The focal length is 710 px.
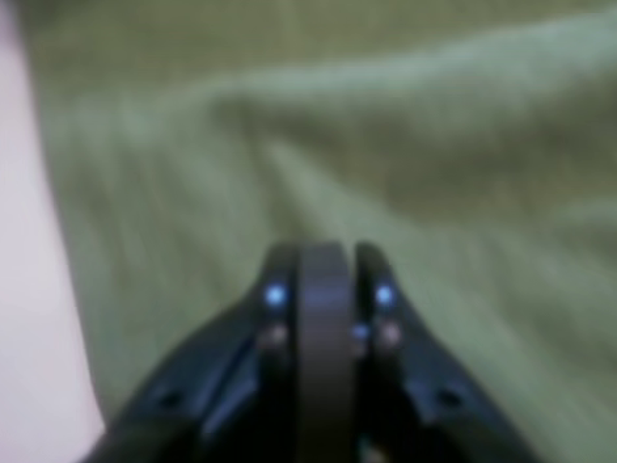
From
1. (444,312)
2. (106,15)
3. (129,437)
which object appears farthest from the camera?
(106,15)

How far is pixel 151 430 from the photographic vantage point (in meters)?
0.078

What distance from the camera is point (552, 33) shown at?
17.8 centimetres

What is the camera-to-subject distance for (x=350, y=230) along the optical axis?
0.517 feet

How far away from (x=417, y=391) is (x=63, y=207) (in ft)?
0.384

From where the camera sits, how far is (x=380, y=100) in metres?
0.168

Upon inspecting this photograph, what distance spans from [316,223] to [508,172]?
0.147 ft

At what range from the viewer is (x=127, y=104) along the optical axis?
18.6cm

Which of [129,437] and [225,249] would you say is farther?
[225,249]

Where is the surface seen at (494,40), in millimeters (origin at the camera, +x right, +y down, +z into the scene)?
(46, -46, 181)

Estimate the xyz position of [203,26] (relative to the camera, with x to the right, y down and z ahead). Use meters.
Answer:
(-0.028, -0.053, 0.198)

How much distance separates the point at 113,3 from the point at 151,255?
0.078 meters

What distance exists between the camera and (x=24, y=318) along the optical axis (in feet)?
0.534

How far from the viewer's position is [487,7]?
7.46 inches

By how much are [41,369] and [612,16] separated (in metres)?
0.157

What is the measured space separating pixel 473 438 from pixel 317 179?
0.098 m

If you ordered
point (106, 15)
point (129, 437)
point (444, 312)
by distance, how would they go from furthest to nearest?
point (106, 15) > point (444, 312) > point (129, 437)

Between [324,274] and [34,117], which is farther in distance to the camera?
[34,117]

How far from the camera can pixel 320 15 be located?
197 millimetres

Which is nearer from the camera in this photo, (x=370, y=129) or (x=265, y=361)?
(x=265, y=361)

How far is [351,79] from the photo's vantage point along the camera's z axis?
174 millimetres

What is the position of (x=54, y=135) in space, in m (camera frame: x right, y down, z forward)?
(-0.063, -0.023, 0.183)

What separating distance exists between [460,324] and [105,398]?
77 millimetres
